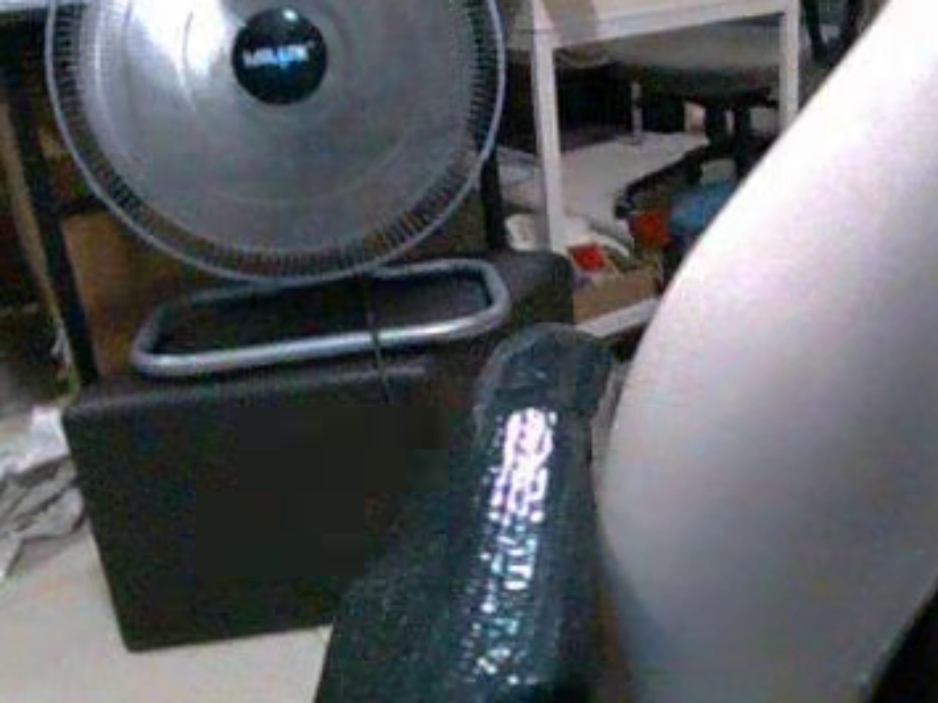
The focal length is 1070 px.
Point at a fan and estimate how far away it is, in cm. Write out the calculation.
Location: (276, 27)
Edge pixels: (61, 129), (503, 66)
Size in the image = sqrt((503 - 61)**2 + (129 - 66)**2) = 446 px
Actual size ~ 41.4 cm
Depth = focal length * actual size / size in the image = 1070 * 41.4 / 446 = 99.3 cm
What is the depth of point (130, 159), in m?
0.983
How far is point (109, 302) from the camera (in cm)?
120.9
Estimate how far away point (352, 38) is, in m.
1.016
